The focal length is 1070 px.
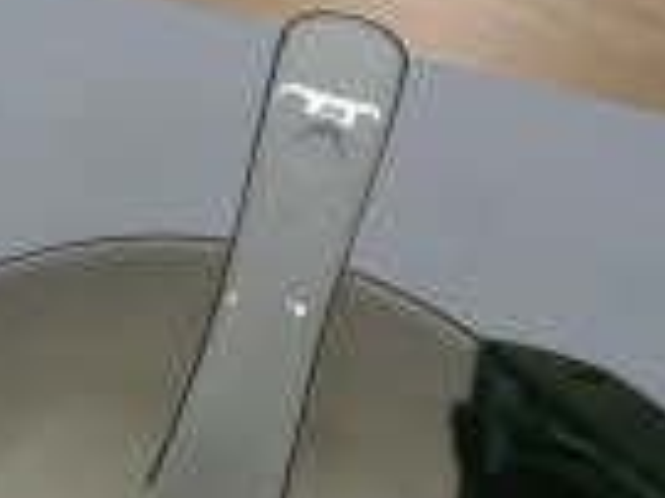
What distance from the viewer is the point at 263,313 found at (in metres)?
0.149

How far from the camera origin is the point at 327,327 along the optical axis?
0.153 metres

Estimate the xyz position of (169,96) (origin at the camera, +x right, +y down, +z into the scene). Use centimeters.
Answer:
(-3.9, -3.7, 26.1)

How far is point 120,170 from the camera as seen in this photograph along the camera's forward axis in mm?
245

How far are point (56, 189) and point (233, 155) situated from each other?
0.139 ft

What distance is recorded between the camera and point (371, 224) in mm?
248

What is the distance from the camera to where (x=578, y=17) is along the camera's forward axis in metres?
0.337

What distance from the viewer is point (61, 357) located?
5.87 inches

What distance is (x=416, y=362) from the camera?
152mm

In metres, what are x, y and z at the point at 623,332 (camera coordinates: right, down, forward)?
(0.059, 0.018, 0.245)

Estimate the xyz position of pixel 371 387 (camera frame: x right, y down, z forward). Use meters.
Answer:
(0.005, 0.020, 0.155)

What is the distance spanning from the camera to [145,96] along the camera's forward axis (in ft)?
0.851

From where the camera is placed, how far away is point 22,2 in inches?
10.61

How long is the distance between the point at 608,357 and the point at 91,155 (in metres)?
0.119

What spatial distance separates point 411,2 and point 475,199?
0.301 ft
